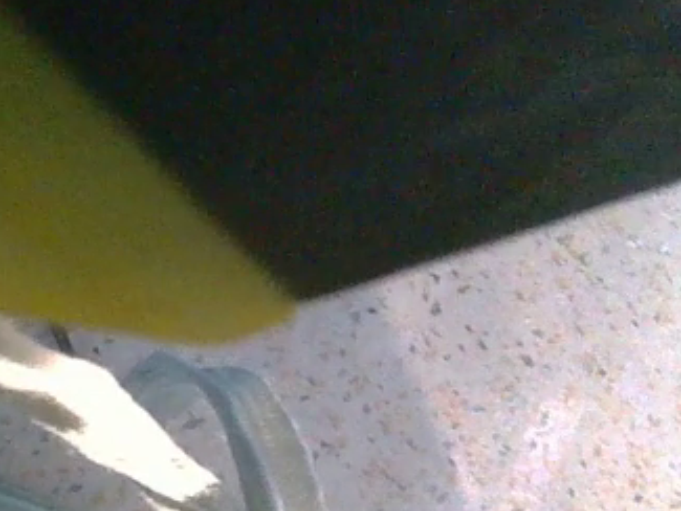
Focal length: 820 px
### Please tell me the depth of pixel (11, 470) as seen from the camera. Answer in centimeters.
approx. 19.7 cm

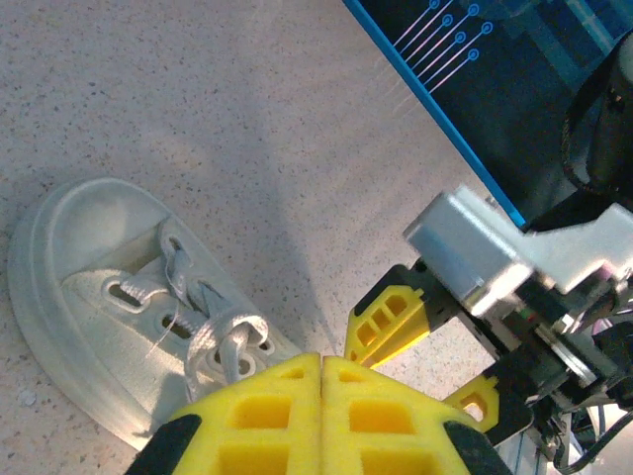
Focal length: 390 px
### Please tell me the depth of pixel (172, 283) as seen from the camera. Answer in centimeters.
approx. 18.8 cm

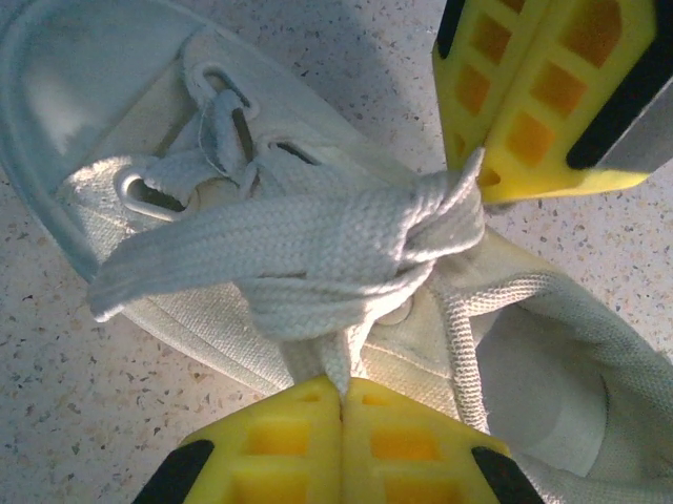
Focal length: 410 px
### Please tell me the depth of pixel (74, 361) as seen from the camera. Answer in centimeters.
approx. 14.6 cm

